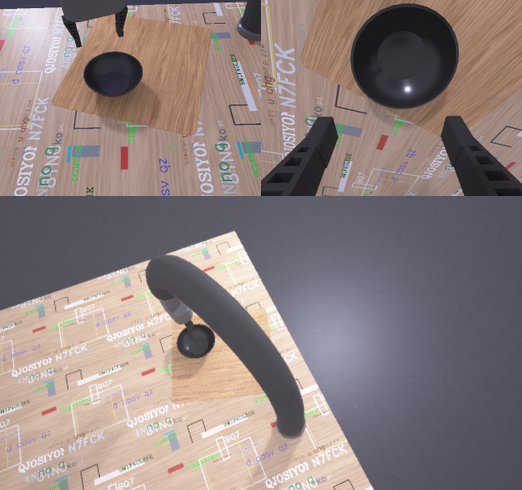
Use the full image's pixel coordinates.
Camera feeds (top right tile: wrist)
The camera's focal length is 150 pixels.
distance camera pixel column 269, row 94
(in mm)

244 mm

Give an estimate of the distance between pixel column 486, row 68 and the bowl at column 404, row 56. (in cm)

12.8 cm

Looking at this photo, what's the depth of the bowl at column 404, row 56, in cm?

21.1 cm

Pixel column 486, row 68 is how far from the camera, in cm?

22.9 cm

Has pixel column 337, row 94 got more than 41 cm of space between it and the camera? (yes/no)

no

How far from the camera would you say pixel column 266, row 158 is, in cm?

33.2 cm

